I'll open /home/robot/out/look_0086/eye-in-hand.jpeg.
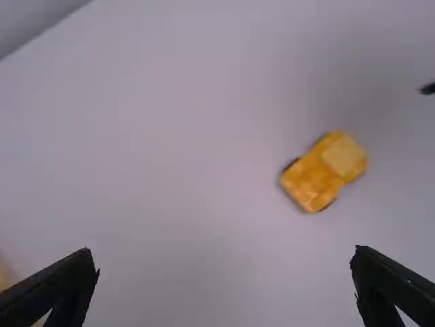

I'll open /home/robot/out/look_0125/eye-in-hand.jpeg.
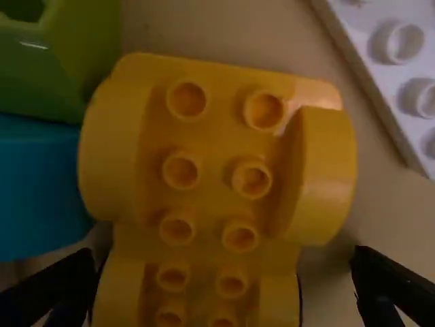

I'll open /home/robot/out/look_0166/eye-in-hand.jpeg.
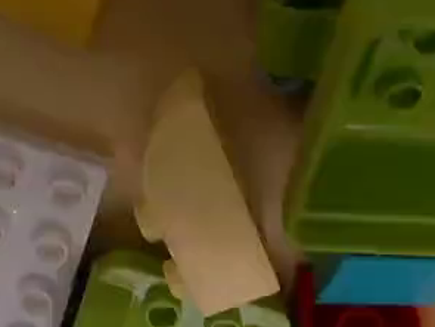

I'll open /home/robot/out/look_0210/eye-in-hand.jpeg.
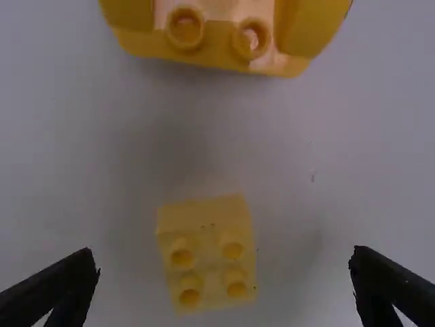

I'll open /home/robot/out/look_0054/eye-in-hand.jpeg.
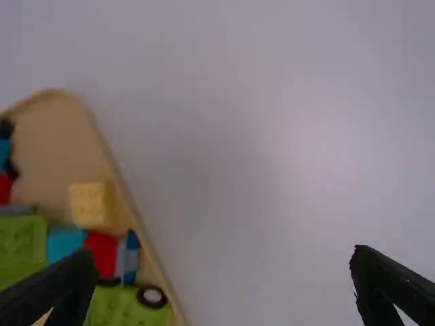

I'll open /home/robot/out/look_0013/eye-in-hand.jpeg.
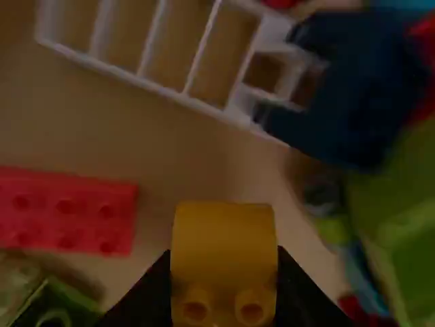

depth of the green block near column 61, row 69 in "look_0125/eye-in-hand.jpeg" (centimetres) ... 5
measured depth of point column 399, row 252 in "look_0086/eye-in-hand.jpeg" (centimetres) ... 29
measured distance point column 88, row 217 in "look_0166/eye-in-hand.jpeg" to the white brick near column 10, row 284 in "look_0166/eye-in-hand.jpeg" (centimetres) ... 3
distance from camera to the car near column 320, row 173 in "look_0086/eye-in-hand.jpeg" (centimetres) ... 29
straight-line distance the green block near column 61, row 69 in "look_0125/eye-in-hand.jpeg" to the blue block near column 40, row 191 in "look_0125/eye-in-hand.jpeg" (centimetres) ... 3
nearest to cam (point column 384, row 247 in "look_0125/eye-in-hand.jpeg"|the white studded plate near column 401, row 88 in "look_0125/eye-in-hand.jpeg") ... white studded plate near column 401, row 88 in "look_0125/eye-in-hand.jpeg"
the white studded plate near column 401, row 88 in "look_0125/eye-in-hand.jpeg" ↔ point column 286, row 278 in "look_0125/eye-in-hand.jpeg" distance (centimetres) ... 6
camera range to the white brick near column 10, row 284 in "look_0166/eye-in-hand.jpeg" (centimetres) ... 15
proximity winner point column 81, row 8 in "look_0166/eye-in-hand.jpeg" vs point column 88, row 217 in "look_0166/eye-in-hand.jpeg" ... point column 81, row 8 in "look_0166/eye-in-hand.jpeg"
